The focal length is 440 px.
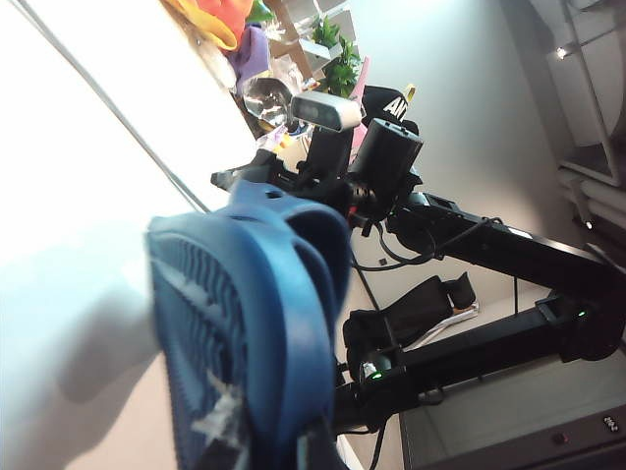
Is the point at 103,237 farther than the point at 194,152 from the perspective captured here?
No

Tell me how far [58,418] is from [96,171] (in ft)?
0.72

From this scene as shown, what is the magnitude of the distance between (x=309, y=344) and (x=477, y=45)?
419.9 cm

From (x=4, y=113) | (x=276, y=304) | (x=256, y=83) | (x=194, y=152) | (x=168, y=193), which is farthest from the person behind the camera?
(x=256, y=83)

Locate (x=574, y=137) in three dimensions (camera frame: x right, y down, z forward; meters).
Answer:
(2.335, -0.874, 3.964)

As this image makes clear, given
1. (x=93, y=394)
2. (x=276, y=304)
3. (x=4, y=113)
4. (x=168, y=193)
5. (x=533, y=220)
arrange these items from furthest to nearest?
(x=533, y=220), (x=168, y=193), (x=4, y=113), (x=93, y=394), (x=276, y=304)

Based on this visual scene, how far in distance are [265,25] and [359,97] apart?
0.52 meters

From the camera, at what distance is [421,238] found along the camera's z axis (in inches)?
19.49

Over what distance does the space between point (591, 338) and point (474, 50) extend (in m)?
3.77

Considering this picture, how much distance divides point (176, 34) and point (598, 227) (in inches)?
166.16

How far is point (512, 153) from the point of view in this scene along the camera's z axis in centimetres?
403.6

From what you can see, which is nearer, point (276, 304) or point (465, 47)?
point (276, 304)

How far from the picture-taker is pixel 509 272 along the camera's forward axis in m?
0.51

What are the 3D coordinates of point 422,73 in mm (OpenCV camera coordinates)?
(937, -1388, 3827)

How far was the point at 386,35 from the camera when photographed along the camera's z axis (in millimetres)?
3734

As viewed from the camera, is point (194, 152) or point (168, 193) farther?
point (194, 152)

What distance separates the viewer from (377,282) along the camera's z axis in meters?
4.29

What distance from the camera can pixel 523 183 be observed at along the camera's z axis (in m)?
4.13

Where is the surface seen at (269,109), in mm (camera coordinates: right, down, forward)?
(-88, -257, 916)

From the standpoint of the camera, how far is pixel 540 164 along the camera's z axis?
4056mm

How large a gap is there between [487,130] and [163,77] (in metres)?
3.86

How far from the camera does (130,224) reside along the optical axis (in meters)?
0.42

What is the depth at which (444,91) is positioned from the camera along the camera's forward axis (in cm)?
387.4
